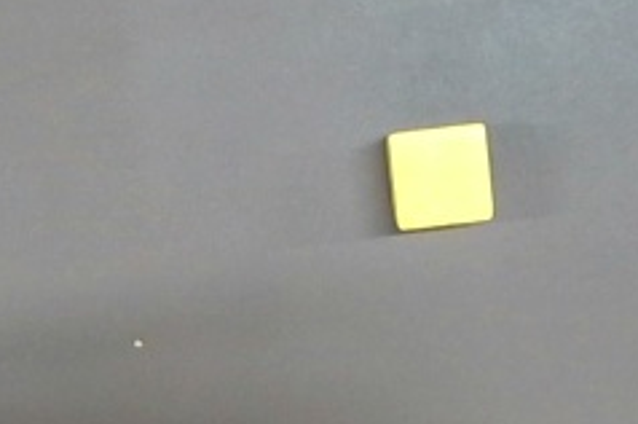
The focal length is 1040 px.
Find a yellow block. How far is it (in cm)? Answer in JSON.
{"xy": [438, 167], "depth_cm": 52.7}
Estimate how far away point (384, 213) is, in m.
0.581
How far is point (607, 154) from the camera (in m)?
0.569
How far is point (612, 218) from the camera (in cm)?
57.5
